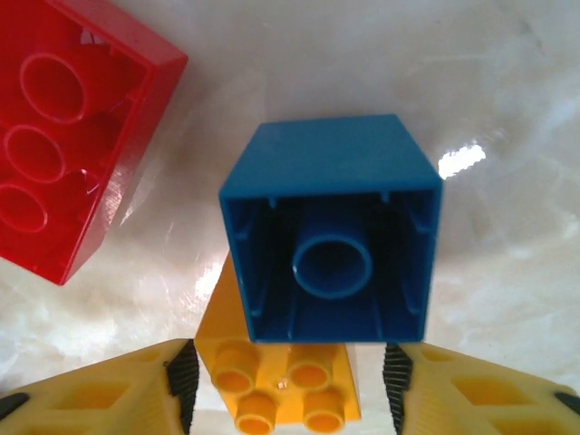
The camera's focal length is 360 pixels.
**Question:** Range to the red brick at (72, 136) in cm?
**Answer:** 7.2

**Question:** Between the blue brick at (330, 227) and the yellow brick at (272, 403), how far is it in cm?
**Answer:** 4.8

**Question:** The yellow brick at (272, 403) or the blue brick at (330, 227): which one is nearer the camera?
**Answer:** blue brick

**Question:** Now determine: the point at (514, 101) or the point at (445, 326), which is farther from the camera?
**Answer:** point at (445, 326)

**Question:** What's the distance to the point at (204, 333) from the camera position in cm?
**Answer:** 7.7

